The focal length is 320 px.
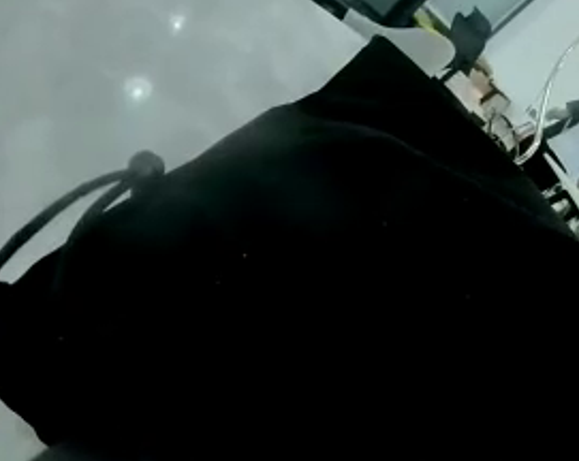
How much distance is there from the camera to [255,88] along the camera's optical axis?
229 millimetres

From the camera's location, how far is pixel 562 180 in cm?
123.8

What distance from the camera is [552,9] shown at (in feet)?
6.454

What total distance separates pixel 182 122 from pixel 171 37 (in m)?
0.080

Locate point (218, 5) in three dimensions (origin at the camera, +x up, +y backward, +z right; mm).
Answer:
(191, -264, -77)

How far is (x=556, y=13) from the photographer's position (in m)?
1.986

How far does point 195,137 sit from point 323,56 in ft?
0.712

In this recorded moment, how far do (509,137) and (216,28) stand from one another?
3.536m

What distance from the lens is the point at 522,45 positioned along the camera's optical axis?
2.350 m

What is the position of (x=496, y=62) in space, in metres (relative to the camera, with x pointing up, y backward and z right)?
(1.760, -2.556, 2.001)

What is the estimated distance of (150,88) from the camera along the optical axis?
179 millimetres

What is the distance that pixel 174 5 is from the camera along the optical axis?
0.747 feet

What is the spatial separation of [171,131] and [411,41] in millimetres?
972

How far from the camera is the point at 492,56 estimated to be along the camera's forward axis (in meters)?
2.534

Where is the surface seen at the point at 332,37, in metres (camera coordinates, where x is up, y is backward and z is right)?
(0.244, -0.375, 0.038)

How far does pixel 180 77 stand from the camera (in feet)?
0.641
